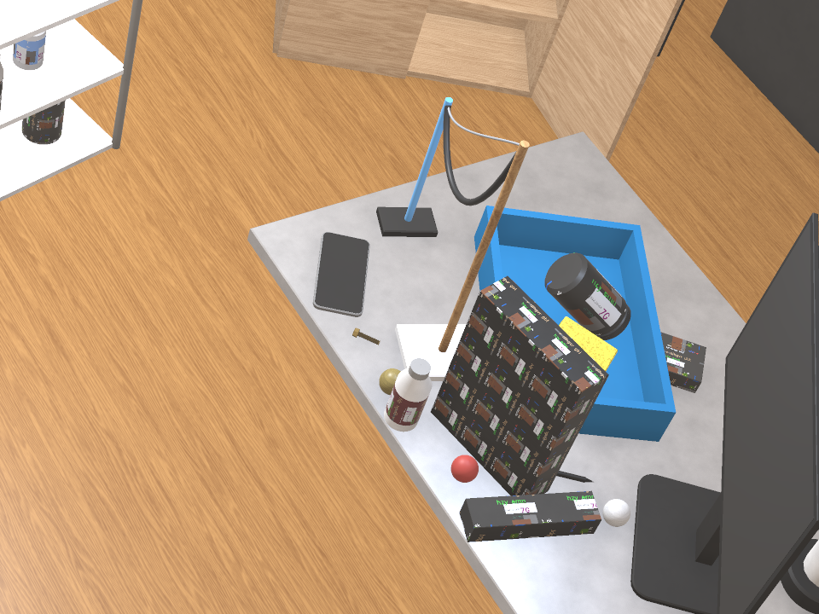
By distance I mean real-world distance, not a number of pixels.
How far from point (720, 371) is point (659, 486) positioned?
0.283 meters

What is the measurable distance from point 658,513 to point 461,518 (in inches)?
11.79

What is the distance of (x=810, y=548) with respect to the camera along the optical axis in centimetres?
248.7

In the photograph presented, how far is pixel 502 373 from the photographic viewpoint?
2.362 m

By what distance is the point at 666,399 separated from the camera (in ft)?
8.380

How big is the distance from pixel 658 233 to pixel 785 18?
144.9 centimetres

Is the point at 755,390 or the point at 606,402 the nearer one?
the point at 755,390

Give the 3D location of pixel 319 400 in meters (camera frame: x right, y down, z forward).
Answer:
(-0.174, 0.181, 3.318)

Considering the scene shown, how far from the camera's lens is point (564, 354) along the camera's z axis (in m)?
2.286

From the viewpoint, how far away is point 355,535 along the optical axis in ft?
10.289

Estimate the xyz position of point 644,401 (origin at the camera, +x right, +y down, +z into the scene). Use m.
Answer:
(0.362, 0.145, 2.637)

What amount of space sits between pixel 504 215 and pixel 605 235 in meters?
0.176

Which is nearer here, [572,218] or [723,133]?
[572,218]

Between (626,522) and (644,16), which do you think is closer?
(626,522)

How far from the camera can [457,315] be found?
2.525 metres

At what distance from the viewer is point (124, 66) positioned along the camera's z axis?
3.455m

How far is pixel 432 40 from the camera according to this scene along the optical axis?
13.376 ft
